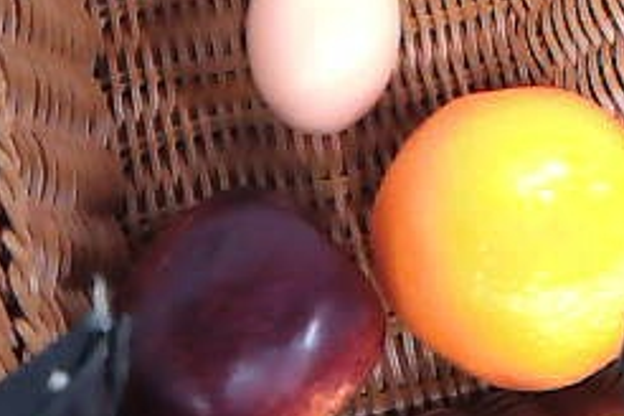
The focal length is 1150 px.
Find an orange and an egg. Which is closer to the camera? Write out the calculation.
Orange: pixel (521, 219), depth ≈ 27.7 cm
Egg: pixel (323, 6), depth ≈ 31.3 cm
Depths: 27.7 < 31.3
Closer to the camera: orange
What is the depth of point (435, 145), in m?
0.291
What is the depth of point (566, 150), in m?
0.284
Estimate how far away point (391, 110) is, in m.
0.350
